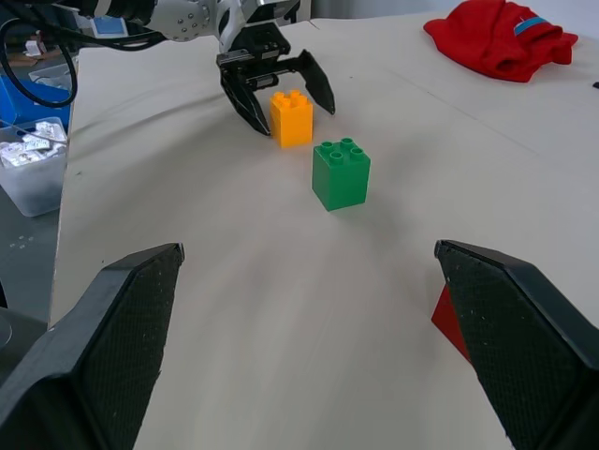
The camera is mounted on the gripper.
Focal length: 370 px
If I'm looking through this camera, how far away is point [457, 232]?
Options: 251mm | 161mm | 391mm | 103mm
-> 251mm
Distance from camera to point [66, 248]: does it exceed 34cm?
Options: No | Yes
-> No
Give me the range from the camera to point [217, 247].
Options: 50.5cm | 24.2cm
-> 24.2cm
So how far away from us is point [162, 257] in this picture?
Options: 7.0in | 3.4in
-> 3.4in
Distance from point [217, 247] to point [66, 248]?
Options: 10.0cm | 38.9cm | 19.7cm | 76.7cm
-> 10.0cm
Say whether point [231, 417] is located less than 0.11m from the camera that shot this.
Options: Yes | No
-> No
